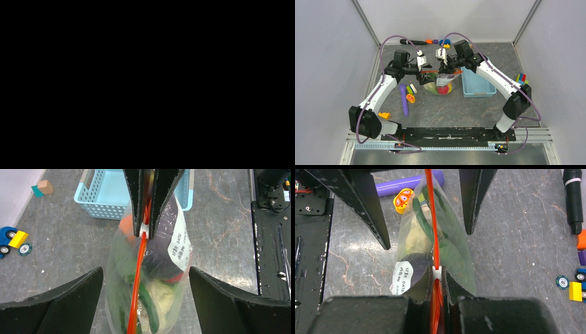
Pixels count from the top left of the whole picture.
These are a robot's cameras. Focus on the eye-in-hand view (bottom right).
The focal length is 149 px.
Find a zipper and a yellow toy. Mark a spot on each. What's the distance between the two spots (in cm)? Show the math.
Zipper: pixel (434, 220), depth: about 14.8 cm
Yellow toy: pixel (403, 200), depth: about 37.9 cm
Offset across the image: about 13.2 cm
Depth offset = 37.9 - 14.8 = 23.1 cm
Straight-line distance = sqrt(offset across the image^2 + depth offset^2) = sqrt(13.2^2 + 23.1^2) = 26.6 cm
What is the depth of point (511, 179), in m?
0.465
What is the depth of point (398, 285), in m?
0.169
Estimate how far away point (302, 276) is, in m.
0.349
